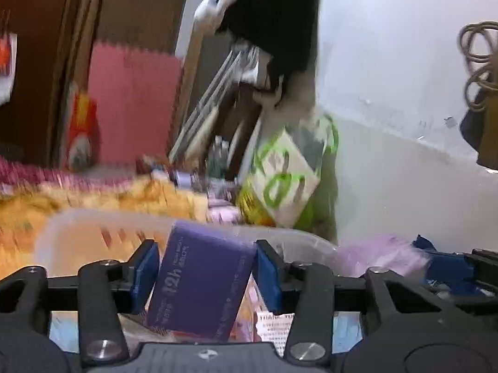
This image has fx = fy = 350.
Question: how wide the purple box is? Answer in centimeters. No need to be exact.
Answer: 4 cm.

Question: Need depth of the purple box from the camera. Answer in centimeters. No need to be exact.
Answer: 13 cm.

